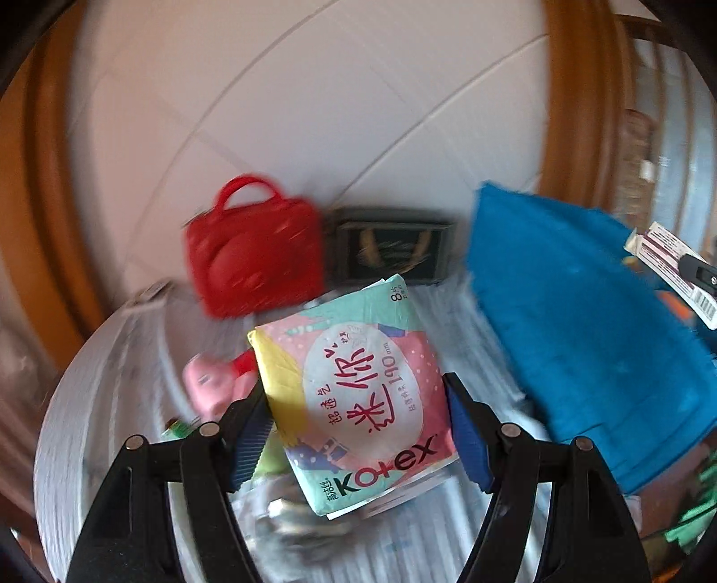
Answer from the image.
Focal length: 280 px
depth from camera for the pink pig plush at <211, 386>
[inches] Answer: Roughly 13.7 inches
depth from camera for the dark green gift box at <392, 249>
[inches] Answer: Roughly 25.5 inches
depth from camera for the spot at pixel <554, 335>
[inches] Answer: Roughly 11.8 inches
depth from camera for the blue bin at <583, 328>
[inches] Answer: Roughly 9.6 inches
depth from camera for the red bear-shaped case at <253, 265>
[inches] Answer: Roughly 19.8 inches
